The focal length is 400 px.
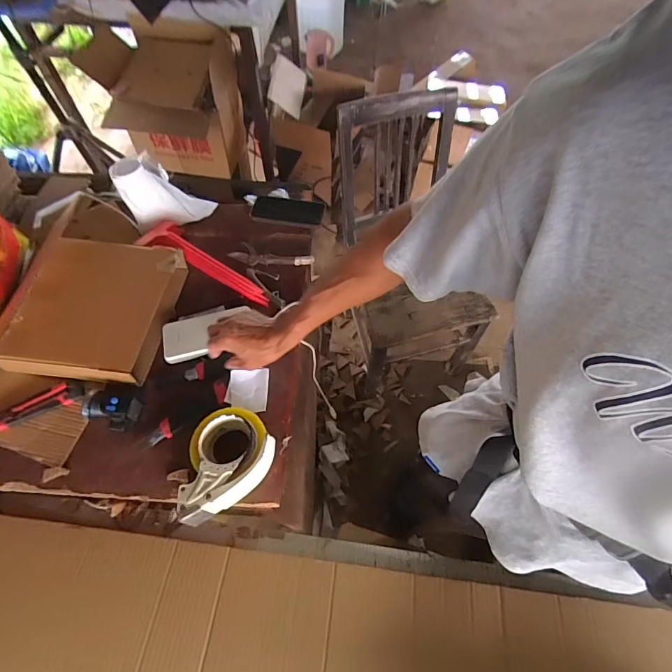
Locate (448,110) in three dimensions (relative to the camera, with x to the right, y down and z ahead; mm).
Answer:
(302, -609, 1065)

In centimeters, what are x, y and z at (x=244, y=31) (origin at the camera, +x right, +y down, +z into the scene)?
(-41.9, -139.8, 181.7)

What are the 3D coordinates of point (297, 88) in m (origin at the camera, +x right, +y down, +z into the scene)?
(-0.211, -1.348, 2.152)

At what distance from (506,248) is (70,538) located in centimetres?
73.3

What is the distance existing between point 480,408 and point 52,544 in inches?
26.44

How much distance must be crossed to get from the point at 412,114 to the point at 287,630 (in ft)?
3.993

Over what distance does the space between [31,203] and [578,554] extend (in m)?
1.267

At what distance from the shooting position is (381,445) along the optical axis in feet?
4.684

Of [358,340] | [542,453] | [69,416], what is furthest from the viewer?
[358,340]

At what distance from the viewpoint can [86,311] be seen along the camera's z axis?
0.753 meters

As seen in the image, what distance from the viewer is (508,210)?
0.255 metres

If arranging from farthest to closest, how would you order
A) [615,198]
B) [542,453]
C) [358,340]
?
[358,340]
[542,453]
[615,198]

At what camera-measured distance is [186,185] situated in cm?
111.4

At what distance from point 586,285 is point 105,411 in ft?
2.241

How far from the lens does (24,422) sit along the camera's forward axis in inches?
25.97

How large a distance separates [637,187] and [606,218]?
20 mm

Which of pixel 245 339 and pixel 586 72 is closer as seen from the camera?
pixel 586 72

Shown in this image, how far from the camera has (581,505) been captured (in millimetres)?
357

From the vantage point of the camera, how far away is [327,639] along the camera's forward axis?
566mm

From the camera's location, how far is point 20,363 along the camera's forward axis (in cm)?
67.2

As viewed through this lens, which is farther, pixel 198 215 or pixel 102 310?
pixel 198 215

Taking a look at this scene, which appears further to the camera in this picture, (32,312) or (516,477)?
(32,312)

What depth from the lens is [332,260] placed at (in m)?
1.820
